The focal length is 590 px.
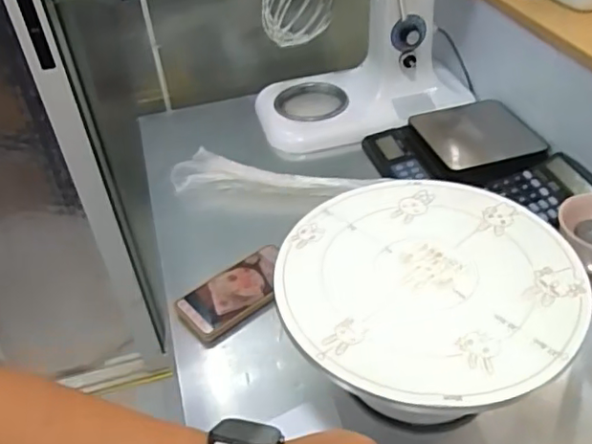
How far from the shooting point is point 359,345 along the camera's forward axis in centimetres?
52.1

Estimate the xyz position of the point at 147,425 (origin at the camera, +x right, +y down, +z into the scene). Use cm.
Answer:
(-9.1, 12.5, 36.5)

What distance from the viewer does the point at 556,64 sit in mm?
870

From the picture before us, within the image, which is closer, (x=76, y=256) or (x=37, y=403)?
(x=37, y=403)

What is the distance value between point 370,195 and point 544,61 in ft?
1.36

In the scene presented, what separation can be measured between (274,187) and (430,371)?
1.580 feet

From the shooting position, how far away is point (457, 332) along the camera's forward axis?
1.722ft

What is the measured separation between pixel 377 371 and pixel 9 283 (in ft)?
4.36

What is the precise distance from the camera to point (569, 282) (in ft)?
1.82

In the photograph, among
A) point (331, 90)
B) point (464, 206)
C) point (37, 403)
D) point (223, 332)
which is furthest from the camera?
point (331, 90)

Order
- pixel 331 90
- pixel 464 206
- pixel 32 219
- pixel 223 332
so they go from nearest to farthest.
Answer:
pixel 464 206
pixel 223 332
pixel 331 90
pixel 32 219

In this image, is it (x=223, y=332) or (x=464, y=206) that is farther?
(x=223, y=332)

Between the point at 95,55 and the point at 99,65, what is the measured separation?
0.05 m

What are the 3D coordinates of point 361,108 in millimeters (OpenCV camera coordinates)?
(118, -203, 1065)

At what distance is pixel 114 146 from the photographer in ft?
6.99

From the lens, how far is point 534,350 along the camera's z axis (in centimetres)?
50.1

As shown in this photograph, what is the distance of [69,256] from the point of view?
5.031 feet

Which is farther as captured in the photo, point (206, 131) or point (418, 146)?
point (206, 131)

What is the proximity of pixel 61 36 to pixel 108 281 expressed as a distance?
66.4 cm

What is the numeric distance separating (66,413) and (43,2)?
2.984 feet

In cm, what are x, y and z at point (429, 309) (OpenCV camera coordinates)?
(12.3, 8.1, 55.0)

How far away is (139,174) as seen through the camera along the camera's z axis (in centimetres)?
218.8

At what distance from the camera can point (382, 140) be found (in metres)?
0.99
